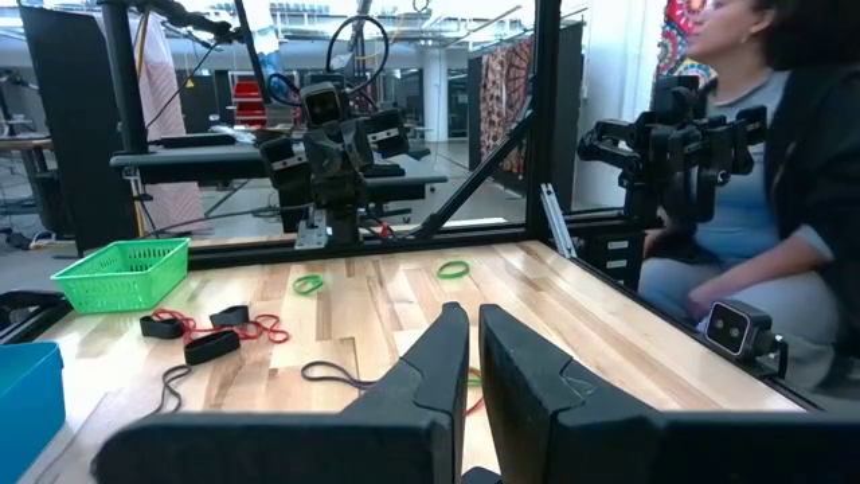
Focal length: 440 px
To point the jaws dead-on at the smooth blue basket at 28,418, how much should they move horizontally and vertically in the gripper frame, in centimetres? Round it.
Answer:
31 centimetres to the left, 17 centimetres down.
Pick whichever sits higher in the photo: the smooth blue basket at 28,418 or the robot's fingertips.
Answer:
The robot's fingertips.
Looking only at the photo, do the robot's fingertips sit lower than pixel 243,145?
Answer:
Yes.
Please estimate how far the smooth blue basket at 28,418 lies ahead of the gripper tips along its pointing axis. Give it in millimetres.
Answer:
156 millimetres.
